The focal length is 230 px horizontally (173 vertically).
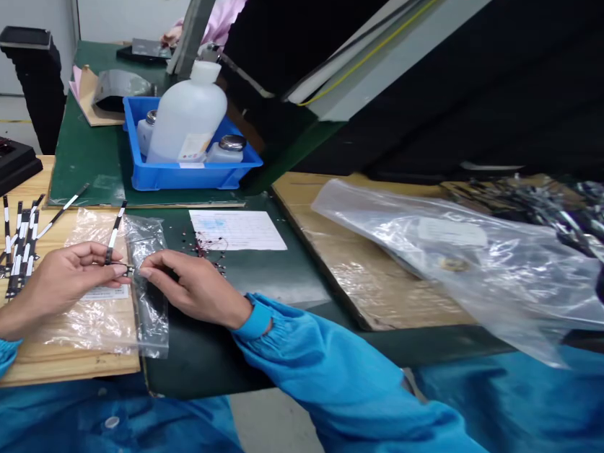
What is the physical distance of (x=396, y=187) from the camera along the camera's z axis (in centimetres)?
73.0

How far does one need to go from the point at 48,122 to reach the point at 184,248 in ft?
3.076

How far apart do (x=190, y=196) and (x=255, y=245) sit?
0.153 meters

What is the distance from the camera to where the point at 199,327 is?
30.9 centimetres

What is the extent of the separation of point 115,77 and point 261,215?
662 millimetres

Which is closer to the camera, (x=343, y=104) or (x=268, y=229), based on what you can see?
(x=343, y=104)

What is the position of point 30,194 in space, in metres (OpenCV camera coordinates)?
(-0.388, -0.067, 0.223)

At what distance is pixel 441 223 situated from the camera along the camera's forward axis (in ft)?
1.764

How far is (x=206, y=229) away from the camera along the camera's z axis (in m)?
0.392

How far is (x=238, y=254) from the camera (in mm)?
397

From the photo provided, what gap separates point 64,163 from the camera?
0.279 meters

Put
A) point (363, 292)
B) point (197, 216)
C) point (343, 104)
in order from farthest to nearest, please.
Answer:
point (363, 292) → point (197, 216) → point (343, 104)

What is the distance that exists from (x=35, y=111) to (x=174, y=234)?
95.5cm

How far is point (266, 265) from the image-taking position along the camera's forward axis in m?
0.421

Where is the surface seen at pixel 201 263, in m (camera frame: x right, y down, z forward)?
(-0.085, 0.056, 0.249)

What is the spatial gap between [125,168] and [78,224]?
0.180m

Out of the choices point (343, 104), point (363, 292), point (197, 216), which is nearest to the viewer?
point (343, 104)

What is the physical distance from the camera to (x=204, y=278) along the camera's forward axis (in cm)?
24.2

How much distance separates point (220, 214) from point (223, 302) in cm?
22.6

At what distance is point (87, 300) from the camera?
0.706 feet

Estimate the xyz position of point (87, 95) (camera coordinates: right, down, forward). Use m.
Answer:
(-0.435, -0.441, 0.390)

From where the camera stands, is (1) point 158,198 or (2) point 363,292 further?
(2) point 363,292
